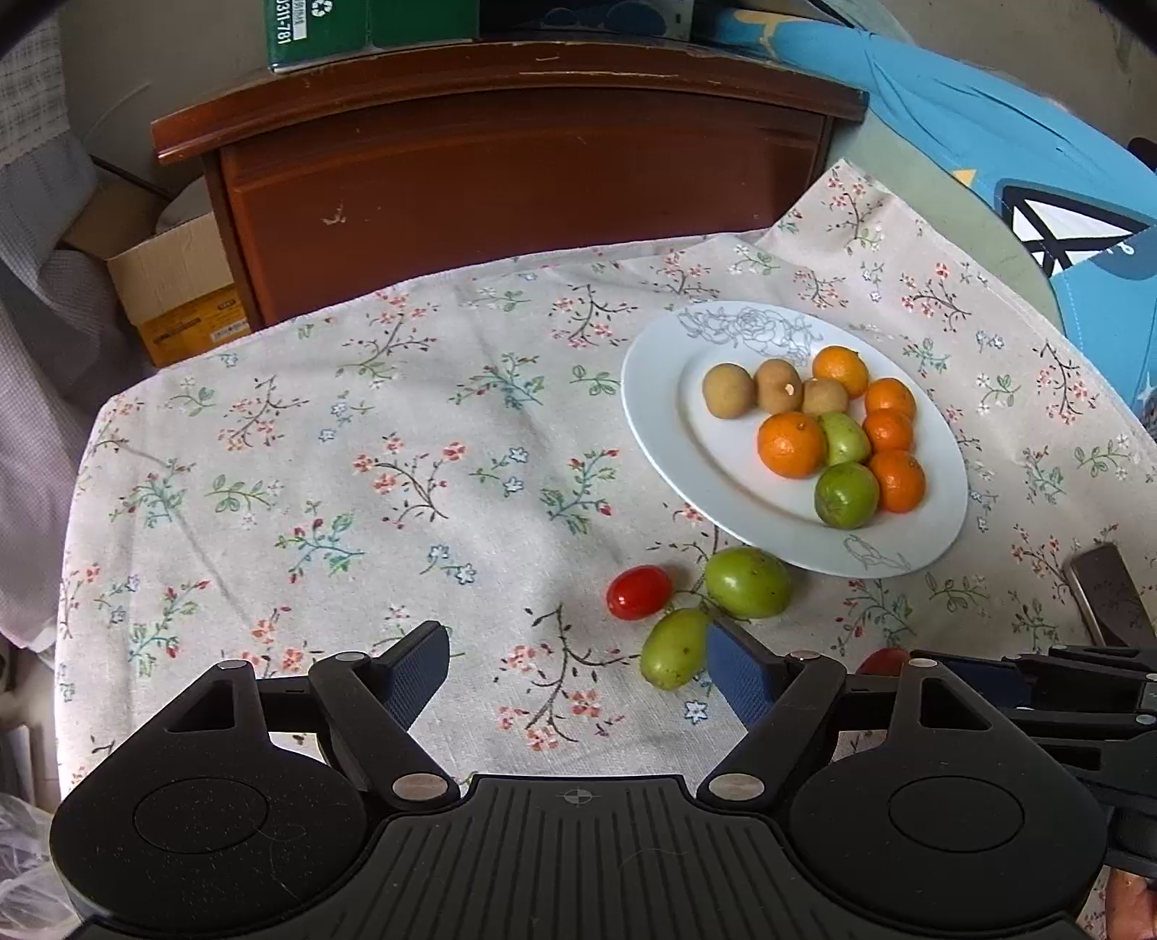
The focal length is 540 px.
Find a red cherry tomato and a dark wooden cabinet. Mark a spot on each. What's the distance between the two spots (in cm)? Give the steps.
Red cherry tomato: pixel (638, 592), depth ≈ 19.6 cm
Dark wooden cabinet: pixel (505, 167), depth ≈ 28.5 cm
Difference in the image plane ≈ 24.8 cm
Depth difference = 28.5 − 19.6 = 8.9 cm
Total distance = √(difference in the image plane² + depth difference²) = √(24.8² + 8.9²) = 26.3 cm
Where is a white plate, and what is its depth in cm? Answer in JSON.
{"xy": [651, 377], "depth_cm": 27.2}
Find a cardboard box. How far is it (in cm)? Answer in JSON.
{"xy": [173, 288], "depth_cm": 33.4}
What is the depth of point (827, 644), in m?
0.199
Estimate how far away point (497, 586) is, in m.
0.209
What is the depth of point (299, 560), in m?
0.208
